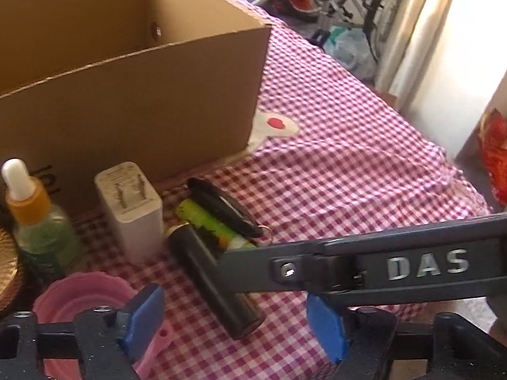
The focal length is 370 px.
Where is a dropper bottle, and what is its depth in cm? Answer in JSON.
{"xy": [36, 222], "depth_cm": 15.5}
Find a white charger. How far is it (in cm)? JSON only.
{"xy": [133, 212], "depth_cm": 18.6}
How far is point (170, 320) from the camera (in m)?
0.20
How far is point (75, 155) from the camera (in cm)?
19.5
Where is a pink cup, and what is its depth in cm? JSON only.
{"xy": [75, 300], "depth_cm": 18.7}
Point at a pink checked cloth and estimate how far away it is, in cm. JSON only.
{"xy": [332, 188], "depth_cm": 27.6}
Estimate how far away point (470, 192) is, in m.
0.29
